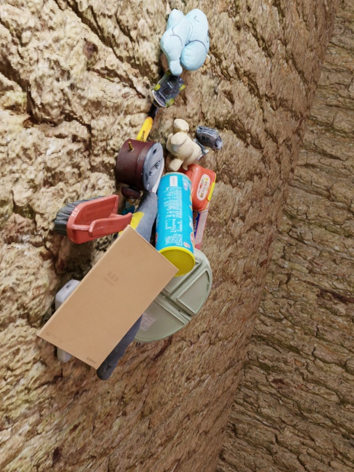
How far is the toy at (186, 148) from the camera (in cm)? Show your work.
Edges: (177, 118), (177, 171)
Actual size across the view ~ 10.2 cm
Size in the image = 171 - 118 = 53 px
Focal length ~ 600 px
Distance from the camera = focal length * actual size / size in the image = 600 * 10.2 / 53 = 115.5 cm
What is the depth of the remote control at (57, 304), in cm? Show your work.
Edges: (70, 279), (62, 362)
Actual size across the view ~ 13.1 cm
Size in the image = sqrt((70 - 62)**2 + (362 - 279)**2) = 83 px
Distance from the camera = focal length * actual size / size in the image = 600 * 13.1 / 83 = 94.7 cm
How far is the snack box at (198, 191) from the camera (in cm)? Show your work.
Edges: (197, 164), (197, 211)
Actual size across the view ~ 9.8 cm
Size in the image = 211 - 164 = 47 px
Distance from the camera = focal length * actual size / size in the image = 600 * 9.8 / 47 = 125.1 cm
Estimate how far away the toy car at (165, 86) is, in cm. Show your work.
Edges: (177, 75), (156, 106)
Actual size across the view ~ 6.4 cm
Size in the image = sqrt((177 - 156)**2 + (106 - 75)**2) = 37 px
Distance from the camera = focal length * actual size / size in the image = 600 * 6.4 / 37 = 103.8 cm
